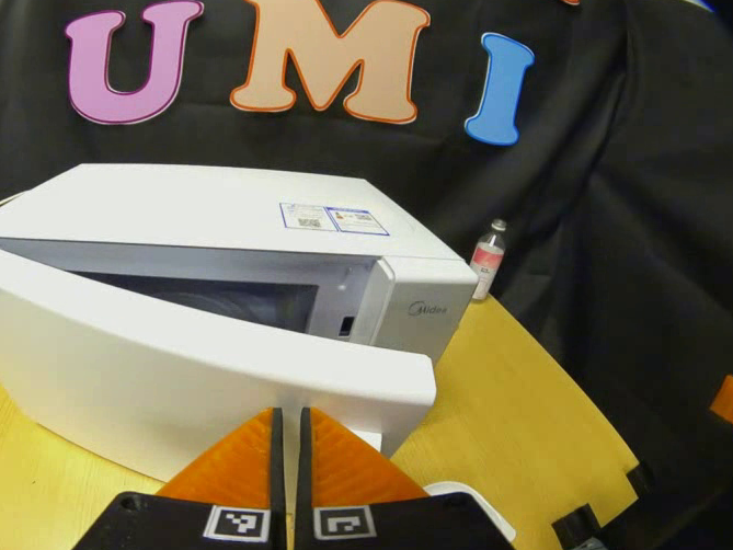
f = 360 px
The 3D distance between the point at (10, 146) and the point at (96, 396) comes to 768 millimeters.
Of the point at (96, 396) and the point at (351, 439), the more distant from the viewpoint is the point at (96, 396).
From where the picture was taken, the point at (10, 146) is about 403 millimeters away.
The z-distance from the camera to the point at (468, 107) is 641 millimeters.
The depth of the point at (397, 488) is 88 millimeters.
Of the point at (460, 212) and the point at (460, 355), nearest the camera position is the point at (460, 355).
